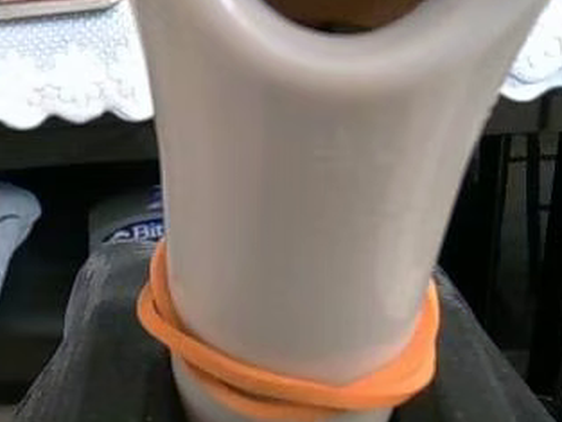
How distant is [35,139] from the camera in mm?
682

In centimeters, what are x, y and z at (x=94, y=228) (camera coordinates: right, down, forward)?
(-20.6, 2.0, 79.1)

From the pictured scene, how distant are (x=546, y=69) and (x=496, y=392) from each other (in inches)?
24.46

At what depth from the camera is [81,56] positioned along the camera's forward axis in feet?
2.11

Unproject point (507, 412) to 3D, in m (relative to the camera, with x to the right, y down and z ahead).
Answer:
(0.019, 0.017, 0.063)

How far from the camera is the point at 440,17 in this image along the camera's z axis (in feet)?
0.17

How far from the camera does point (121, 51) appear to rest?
642mm

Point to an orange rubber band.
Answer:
(293,388)

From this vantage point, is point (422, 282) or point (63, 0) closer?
point (422, 282)

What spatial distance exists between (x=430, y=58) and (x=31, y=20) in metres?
0.66

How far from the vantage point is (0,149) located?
0.69 meters

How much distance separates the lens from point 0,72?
65.2 cm

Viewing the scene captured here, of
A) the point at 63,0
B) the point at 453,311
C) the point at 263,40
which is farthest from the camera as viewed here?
the point at 63,0

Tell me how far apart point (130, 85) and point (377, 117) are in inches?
24.52

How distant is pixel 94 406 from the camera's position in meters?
0.06

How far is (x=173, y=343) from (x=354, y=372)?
1.5 cm

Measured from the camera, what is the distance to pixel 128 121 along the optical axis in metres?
0.67

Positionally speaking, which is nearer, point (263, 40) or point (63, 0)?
point (263, 40)
